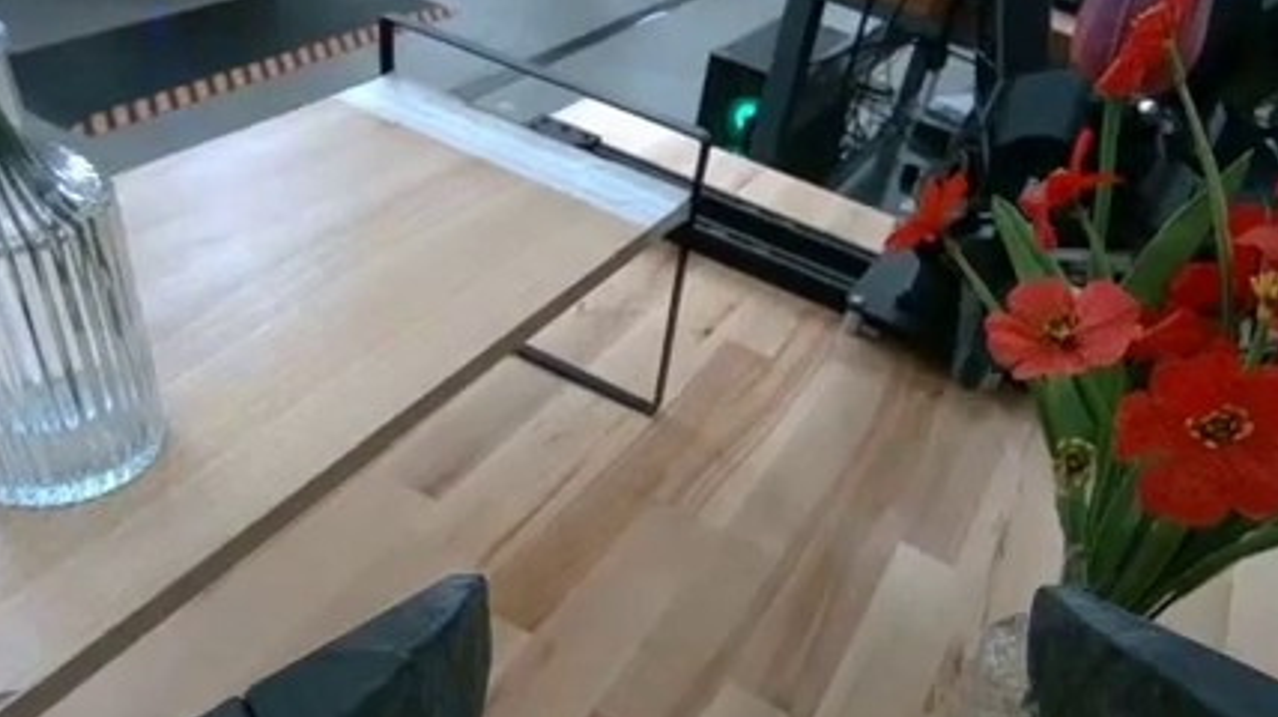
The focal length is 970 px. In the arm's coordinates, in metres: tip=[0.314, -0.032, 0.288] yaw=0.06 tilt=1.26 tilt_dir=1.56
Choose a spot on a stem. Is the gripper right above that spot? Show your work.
Stem: pixel (1222, 222)
Where the gripper would land: below the picture
Error right in the picture ≈ 0.137 m
Error up in the picture ≈ 0.171 m
Picture right, in the arm's axes = (cos(yaw), sin(yaw)) = (cos(0.06), sin(0.06)) = (0.998, 0.060)
Picture up, in the arm's axes = (-sin(yaw), cos(yaw)) = (-0.060, 0.998)
Move = error right · picture right + error up · picture up = 0.137 · (0.998, 0.060) + 0.171 · (-0.060, 0.998) = (0.126, 0.179) m
Goal = tip + move = (0.314, -0.032) + (0.126, 0.179) = (0.440, 0.147) m
Distance to move = √(0.126² + 0.179²) = 0.219 m
Lined up (within 0.02 m)? 0.219 ≥ 0.02, so no
